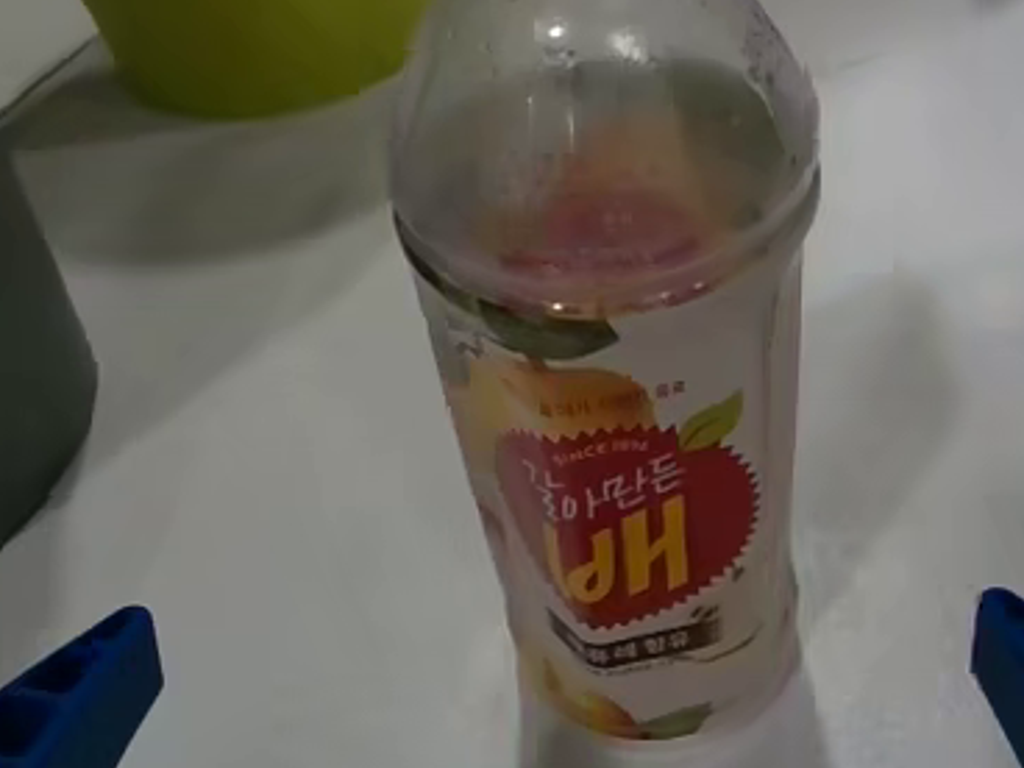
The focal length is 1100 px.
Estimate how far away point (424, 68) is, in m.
0.156
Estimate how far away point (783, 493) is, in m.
0.204
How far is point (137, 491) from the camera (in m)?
0.323
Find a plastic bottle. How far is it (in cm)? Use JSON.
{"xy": [602, 190], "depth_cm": 14.7}
